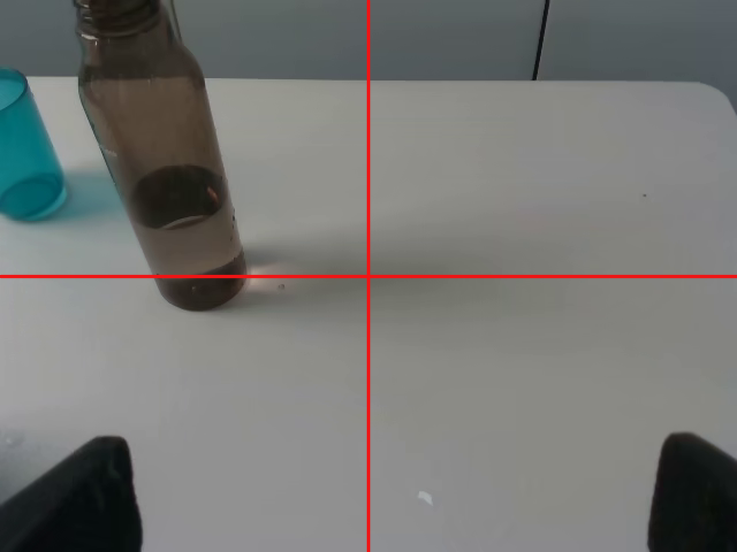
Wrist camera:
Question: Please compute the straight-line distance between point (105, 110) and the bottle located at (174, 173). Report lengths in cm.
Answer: about 4.9 cm

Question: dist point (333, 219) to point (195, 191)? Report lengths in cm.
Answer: about 14.7 cm

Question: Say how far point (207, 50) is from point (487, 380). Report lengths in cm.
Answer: about 52.9 cm

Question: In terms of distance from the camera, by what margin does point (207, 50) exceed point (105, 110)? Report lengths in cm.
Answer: about 43.0 cm

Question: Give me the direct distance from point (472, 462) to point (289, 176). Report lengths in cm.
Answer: about 27.3 cm

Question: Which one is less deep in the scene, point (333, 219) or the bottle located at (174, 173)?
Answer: the bottle located at (174, 173)

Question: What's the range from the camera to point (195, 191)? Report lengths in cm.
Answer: about 39.5 cm

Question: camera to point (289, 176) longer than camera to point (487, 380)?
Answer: yep

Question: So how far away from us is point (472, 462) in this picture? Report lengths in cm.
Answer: about 39.5 cm

